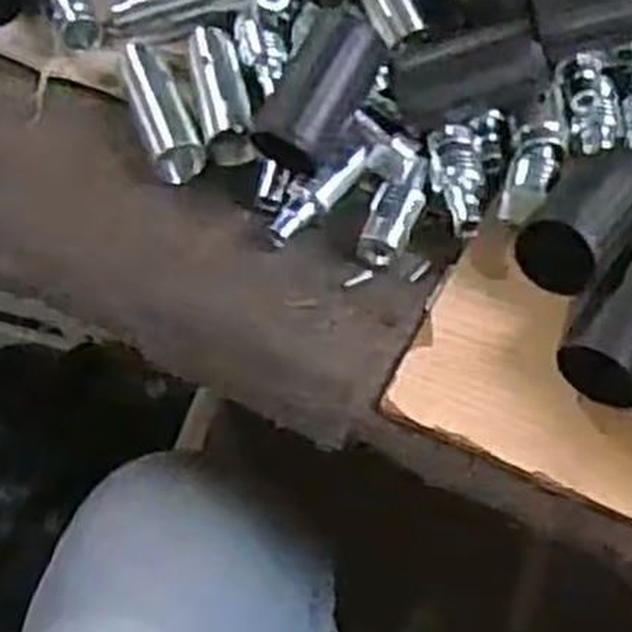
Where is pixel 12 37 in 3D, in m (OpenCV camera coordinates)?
(-0.154, -0.142, 0.499)

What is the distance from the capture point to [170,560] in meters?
0.479

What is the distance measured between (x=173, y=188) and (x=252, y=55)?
0.247 ft

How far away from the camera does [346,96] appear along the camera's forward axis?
15.64 inches

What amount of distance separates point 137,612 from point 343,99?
0.251 meters

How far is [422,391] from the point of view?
0.372 meters

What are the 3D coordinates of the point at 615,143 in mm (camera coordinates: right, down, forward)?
(124, -72, 411)

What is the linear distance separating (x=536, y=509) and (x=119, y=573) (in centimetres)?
21.4

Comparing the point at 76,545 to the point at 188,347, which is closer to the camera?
the point at 188,347

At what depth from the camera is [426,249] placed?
410 mm

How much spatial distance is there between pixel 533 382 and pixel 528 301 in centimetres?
3.5

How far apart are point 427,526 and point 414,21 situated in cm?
55.9

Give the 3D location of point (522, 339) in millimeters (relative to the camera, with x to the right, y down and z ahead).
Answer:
(79, 8, 382)

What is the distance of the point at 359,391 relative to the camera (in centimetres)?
37.6

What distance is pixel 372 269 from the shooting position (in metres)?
0.403

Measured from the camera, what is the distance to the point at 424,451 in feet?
1.224

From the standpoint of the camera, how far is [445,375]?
0.377 meters

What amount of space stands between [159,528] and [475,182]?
227 millimetres

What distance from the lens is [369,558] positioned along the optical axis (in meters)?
0.914
